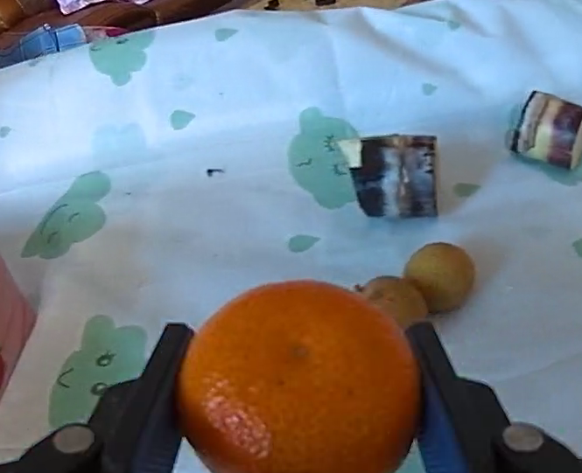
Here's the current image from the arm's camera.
The Euclidean distance from the point at x=312, y=87 to the oranges at x=297, y=394 measures 23.7 centimeters.
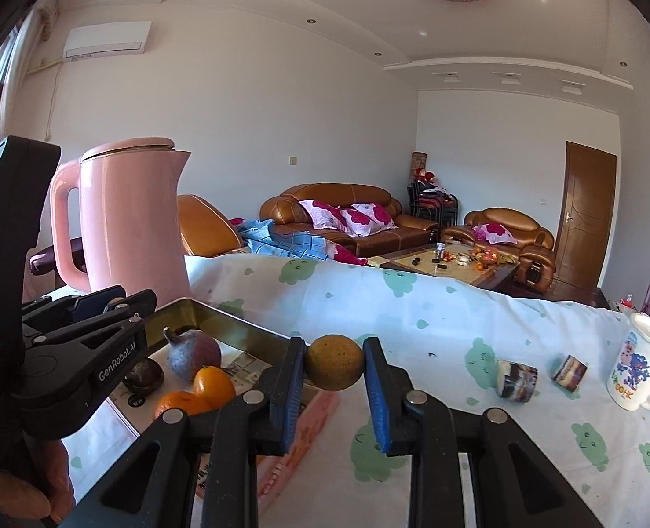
The Euclidean distance from the point at x=440, y=115 to the purple fruit at x=195, y=355 measures 491.2 centimeters.
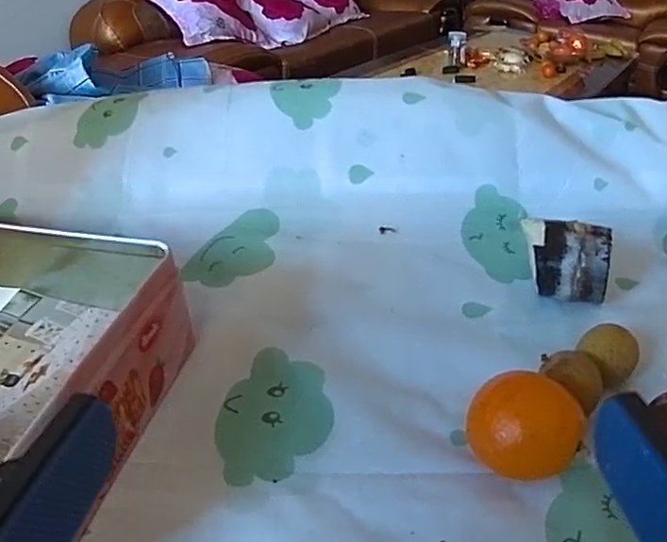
The Euclidean distance from the point at x=480, y=25 to the point at x=175, y=15 measures 183.3 centimeters.
